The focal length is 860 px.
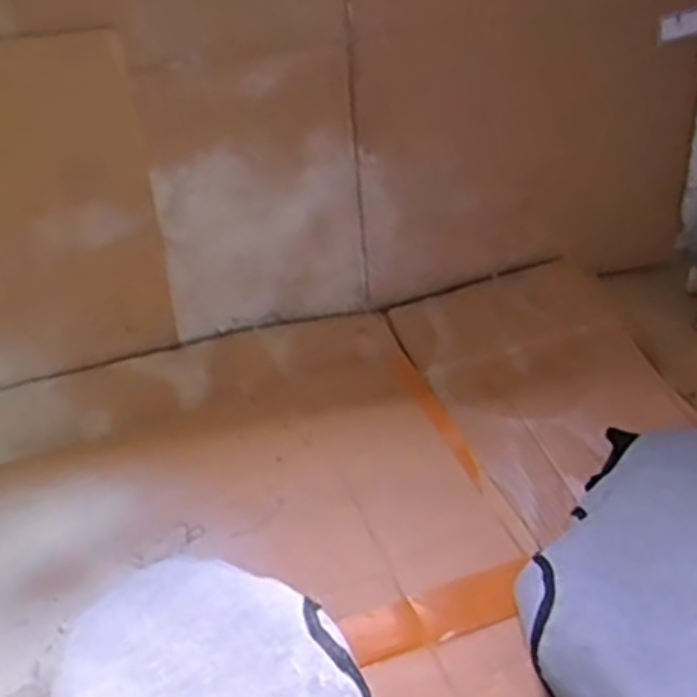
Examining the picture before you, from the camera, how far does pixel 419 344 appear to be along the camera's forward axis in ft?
3.723

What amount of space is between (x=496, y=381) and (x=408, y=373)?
111 millimetres

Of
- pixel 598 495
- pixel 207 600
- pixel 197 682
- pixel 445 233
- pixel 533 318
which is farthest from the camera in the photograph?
pixel 445 233

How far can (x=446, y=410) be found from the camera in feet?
3.354

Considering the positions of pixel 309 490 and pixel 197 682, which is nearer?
pixel 197 682

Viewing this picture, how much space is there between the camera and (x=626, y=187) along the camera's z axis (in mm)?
1263

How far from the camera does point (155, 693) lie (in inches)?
21.80

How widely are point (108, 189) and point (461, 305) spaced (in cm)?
49.1

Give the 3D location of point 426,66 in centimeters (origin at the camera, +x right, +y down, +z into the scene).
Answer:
(10.4, -37.5, 114.4)

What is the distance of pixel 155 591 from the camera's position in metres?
0.663

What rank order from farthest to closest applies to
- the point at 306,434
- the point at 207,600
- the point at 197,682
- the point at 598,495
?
the point at 306,434, the point at 598,495, the point at 207,600, the point at 197,682

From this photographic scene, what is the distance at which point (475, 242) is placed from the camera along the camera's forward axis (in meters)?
1.294

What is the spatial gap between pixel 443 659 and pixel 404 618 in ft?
0.187

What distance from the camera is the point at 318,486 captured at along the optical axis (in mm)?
931

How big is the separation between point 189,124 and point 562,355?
0.544m

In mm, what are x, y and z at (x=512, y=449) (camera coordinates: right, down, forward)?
(188, 117, 981)

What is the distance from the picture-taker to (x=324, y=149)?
107.2 cm

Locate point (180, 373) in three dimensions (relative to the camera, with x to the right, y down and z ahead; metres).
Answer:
(-0.218, 0.033, 1.115)

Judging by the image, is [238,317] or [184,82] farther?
[238,317]

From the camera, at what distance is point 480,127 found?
47.59 inches

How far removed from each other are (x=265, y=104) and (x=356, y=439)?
41.3 cm

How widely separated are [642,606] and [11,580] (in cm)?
60.3

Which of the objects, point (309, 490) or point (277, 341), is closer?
point (309, 490)
